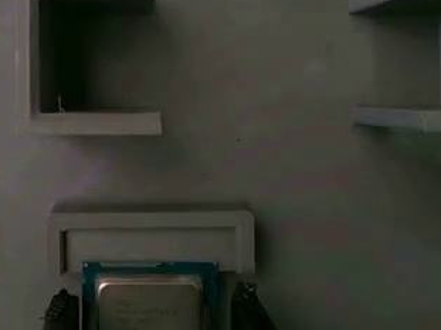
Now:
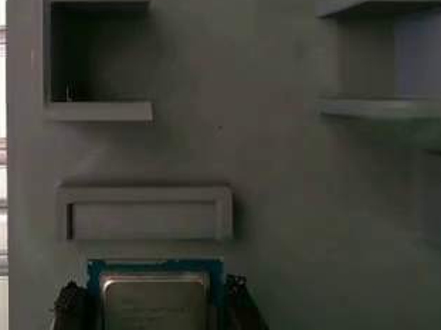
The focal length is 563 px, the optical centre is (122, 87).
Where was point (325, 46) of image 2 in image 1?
[359, 45]
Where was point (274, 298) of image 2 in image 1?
out of view
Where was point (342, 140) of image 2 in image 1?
[379, 155]
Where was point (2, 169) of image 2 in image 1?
out of view
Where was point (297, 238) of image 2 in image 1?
[327, 268]
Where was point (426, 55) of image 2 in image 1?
out of view
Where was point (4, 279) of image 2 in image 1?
out of view
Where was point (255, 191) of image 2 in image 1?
[279, 214]
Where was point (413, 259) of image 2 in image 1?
out of view
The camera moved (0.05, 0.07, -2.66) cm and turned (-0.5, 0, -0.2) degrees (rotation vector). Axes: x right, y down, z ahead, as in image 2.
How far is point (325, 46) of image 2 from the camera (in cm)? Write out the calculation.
Same point in image 1: (359, 45)
Lens distortion: small
With the camera's turn undone = (359, 45) rotated by (0.5, 0, 0.2) degrees = (359, 41)
Shift in x = 359 − 325 = 34 px
Pixels from centre = 359 − 122 = 237 px
Depth = (focal length × move right − pixels from centre × move ahead) / shift = (563 × 0.05 − 237 × (-2.66)) / 34 = (28.15 − (-630.42)) / 34 = 658.57 / 34 = 19.4 cm
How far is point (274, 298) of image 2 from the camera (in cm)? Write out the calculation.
Same point in image 1: out of view, so can't triangulate
Depth by eye ≈ 19.6 cm
